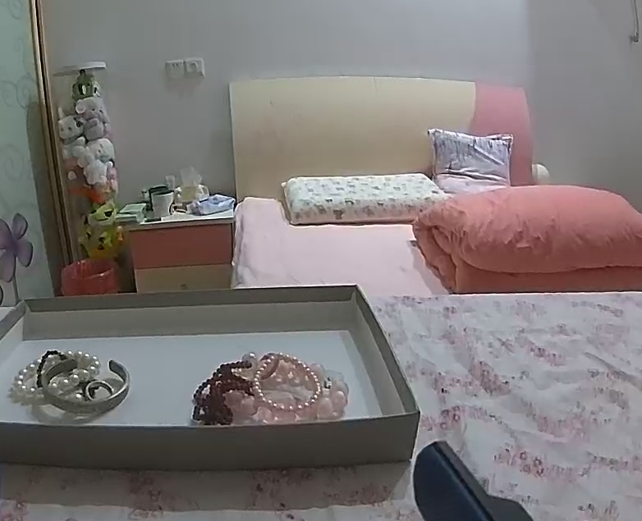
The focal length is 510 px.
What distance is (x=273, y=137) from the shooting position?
2269 millimetres

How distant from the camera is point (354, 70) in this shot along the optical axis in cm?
229.1

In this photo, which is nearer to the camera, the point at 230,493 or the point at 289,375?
the point at 230,493

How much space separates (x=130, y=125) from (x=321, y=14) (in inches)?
41.43

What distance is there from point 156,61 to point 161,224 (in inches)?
31.73

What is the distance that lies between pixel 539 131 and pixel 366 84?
99.1 centimetres

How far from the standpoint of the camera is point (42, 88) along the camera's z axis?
202.6 cm

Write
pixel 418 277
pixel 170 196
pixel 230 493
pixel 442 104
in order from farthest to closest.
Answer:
pixel 442 104, pixel 170 196, pixel 418 277, pixel 230 493

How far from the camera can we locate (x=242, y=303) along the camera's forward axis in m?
0.461

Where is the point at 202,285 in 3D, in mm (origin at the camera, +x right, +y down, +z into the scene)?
(-508, 104, 2126)

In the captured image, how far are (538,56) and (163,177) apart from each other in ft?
6.757

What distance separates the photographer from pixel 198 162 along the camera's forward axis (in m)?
2.318

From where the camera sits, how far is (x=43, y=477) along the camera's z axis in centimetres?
25.2

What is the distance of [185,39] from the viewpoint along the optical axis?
2150mm

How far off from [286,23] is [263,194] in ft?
2.733

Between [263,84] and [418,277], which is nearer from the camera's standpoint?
[418,277]

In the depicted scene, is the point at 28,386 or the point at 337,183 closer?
the point at 28,386

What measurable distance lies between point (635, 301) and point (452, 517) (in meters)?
0.583

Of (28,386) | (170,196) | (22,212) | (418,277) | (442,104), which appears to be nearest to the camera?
(28,386)

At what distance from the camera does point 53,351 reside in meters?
0.370

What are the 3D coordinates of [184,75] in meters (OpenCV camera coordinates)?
(-0.600, -0.881, 2.194)

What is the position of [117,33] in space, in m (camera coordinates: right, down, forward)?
(-0.899, -1.109, 2.087)

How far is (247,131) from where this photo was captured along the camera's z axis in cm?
224.8
